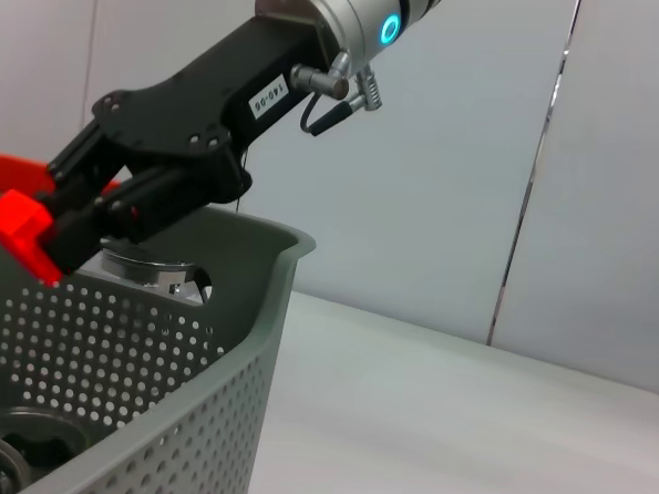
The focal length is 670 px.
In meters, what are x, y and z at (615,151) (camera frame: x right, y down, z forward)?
(0.332, -0.111, 0.792)

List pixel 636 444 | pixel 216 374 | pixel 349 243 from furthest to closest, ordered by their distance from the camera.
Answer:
pixel 349 243, pixel 636 444, pixel 216 374

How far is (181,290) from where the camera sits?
1.906 feet

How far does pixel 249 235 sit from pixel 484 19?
1.814 feet

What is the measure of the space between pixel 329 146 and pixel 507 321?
326mm

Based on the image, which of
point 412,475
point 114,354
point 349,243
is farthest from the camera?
point 349,243

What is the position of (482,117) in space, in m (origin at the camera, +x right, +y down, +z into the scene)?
(0.188, -0.159, 0.834)

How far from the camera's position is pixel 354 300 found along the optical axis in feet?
3.029

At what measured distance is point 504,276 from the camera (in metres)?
0.849

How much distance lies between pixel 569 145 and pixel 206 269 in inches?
21.67

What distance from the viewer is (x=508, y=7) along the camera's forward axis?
2.654 feet

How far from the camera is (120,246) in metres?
0.567

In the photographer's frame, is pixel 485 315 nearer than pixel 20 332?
No

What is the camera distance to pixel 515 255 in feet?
2.763

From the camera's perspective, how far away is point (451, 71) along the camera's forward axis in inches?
33.09

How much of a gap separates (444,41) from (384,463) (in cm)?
53.5

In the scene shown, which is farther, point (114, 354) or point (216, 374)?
point (114, 354)

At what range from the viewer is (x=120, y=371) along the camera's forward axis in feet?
1.423

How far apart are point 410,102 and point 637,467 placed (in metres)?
0.490

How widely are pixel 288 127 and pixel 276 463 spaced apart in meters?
0.534

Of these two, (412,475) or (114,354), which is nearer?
(114,354)

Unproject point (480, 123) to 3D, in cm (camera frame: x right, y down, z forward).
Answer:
(18.6, -15.3, 83.6)

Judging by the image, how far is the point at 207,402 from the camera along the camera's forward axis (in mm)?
269
